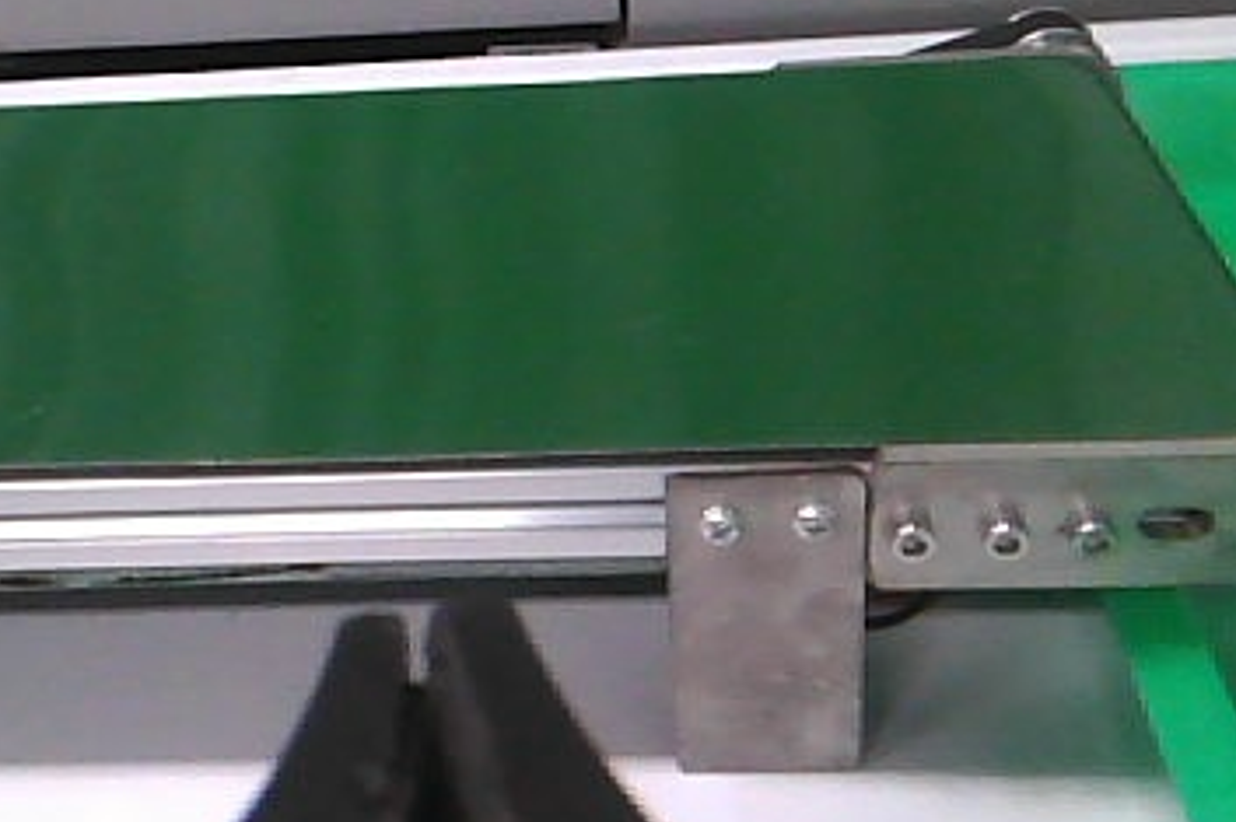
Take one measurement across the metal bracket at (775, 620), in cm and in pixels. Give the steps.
Real size: about 3.2 cm
Edge pixels: (674, 620), (863, 620)
Size in the image = 863 - 674 = 189 px
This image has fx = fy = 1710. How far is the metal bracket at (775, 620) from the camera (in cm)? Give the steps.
Depth = focal length * real size / size in the image = 1710 * 3.2 / 189 = 29.0 cm
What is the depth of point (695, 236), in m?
0.347
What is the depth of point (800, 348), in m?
0.309
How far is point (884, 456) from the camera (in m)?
0.280
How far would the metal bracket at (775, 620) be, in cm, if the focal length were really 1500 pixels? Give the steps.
Depth = focal length * real size / size in the image = 1500 * 3.2 / 189 = 25.4 cm
